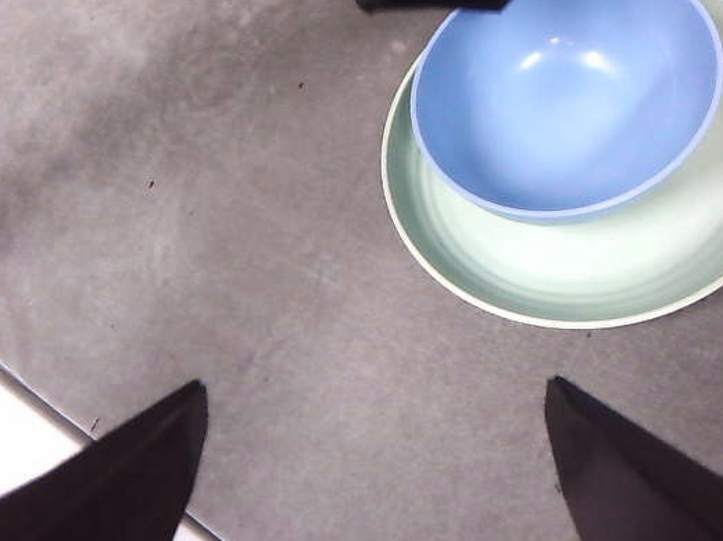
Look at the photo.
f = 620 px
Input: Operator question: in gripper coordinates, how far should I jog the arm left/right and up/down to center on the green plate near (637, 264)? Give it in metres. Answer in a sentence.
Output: In gripper coordinates, pointing the fingers straight at the green plate near (637, 264) calls for a shift of 0.127 metres right and 0.045 metres down.
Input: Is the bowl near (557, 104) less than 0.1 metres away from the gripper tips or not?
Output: No
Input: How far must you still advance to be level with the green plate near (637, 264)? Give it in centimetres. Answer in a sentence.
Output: The along-axis distance from the fingertips to the green plate near (637, 264) works out to 17.7 centimetres.
